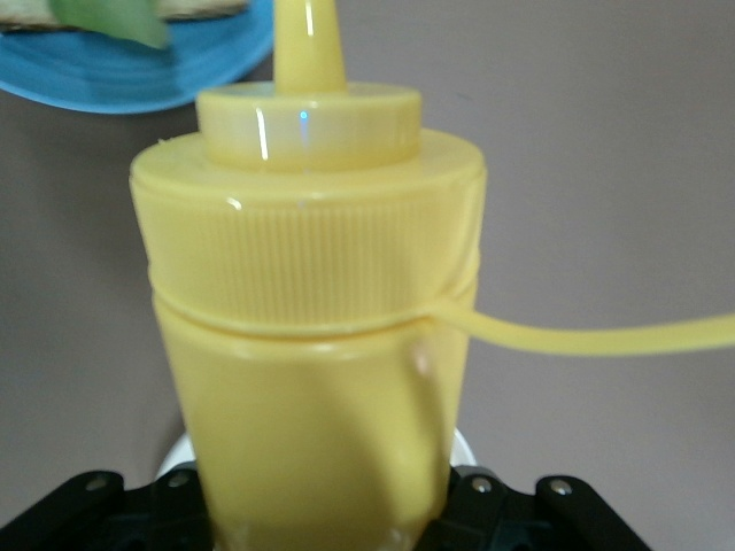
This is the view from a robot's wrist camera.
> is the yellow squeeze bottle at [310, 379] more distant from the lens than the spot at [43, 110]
no
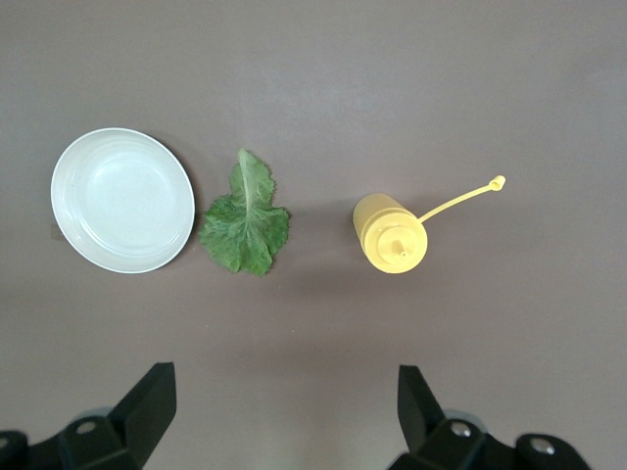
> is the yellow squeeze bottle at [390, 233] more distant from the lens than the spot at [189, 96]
no
